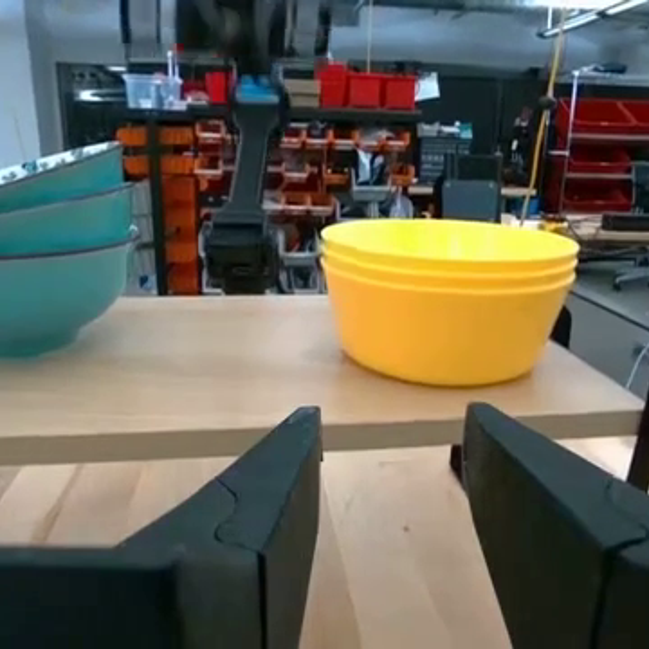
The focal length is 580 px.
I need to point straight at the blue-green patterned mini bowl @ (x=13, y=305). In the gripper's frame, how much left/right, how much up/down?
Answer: left by 0.155 meters, down by 0.027 meters
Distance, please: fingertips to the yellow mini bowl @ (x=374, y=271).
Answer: 0.148 meters
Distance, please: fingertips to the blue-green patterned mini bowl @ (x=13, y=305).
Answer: 0.217 meters
